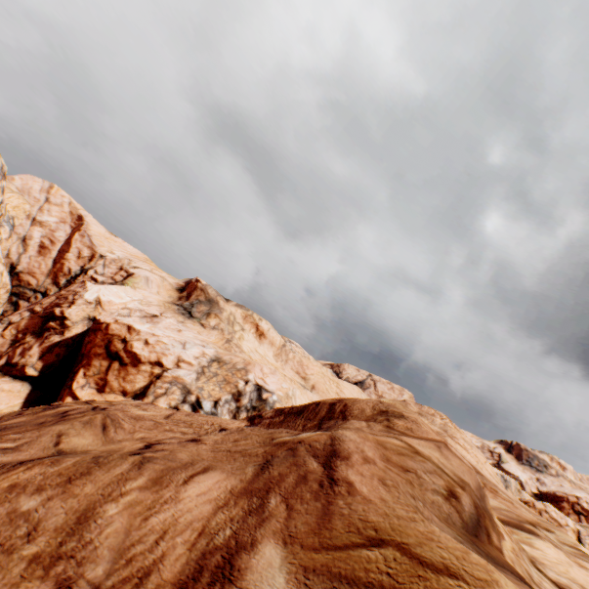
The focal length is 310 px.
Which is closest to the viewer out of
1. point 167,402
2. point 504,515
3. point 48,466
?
point 48,466

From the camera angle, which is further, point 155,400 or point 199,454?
point 155,400

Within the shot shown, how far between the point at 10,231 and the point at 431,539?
153ft

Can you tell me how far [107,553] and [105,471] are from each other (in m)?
1.29

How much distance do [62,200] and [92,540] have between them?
46.3 meters

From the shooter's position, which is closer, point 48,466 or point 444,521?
point 48,466

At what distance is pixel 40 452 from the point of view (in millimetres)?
6522

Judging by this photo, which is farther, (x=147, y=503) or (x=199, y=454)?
(x=199, y=454)

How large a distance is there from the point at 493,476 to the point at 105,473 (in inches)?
585

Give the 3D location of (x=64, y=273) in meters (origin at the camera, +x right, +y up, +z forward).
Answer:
(-25.11, 2.30, 34.77)

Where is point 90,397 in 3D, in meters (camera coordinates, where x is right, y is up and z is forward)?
(-14.44, -7.31, 22.59)

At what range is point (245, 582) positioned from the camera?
159 inches

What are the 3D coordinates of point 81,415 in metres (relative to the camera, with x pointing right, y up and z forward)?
(-5.70, -3.26, 8.56)

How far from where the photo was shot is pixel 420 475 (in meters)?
6.78

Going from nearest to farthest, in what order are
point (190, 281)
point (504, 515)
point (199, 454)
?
point (199, 454)
point (504, 515)
point (190, 281)

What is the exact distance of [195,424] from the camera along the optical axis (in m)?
10.8

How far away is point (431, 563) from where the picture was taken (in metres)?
4.11

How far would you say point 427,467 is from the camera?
7.10 m

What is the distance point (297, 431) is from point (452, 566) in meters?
7.64

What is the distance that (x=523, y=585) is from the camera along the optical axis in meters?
4.66

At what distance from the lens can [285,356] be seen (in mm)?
44238

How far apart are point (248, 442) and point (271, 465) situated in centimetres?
142

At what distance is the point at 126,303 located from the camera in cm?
3176
